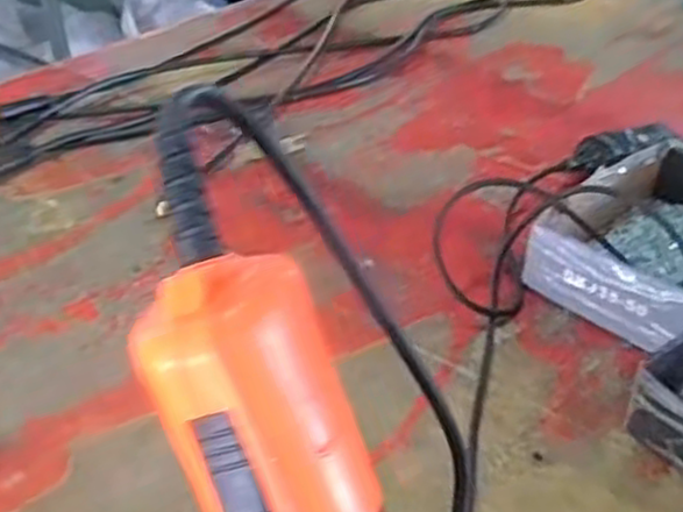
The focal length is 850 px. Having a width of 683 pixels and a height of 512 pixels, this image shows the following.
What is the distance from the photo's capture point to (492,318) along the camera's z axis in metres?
0.750

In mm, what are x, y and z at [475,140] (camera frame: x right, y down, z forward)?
(166, -139, 1060)

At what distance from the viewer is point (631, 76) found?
4.149 feet

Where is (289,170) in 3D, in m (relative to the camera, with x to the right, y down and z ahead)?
(-0.016, -0.026, 0.274)

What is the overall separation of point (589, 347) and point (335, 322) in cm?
22.0

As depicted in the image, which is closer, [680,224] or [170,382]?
[170,382]

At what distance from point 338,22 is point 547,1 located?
39.3 centimetres

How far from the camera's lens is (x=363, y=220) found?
87.5 cm

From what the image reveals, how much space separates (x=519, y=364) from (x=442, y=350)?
0.065 metres

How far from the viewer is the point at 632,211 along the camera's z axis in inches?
34.69

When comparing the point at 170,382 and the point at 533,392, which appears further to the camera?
the point at 533,392

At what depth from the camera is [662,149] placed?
0.890m

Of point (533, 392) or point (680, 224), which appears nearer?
point (533, 392)

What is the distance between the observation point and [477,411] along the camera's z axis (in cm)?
64.5

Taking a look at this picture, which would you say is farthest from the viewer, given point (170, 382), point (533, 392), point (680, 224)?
point (680, 224)

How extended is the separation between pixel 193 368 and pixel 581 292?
0.615 meters

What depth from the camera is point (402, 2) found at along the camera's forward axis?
149.2 centimetres

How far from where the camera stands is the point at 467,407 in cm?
64.6

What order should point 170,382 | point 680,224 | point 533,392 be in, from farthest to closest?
point 680,224, point 533,392, point 170,382

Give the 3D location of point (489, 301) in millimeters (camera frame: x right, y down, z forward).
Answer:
(135, 43, 764)

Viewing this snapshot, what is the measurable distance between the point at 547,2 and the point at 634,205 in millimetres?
749

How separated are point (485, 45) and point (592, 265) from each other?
2.406 ft

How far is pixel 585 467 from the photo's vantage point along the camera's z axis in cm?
59.8
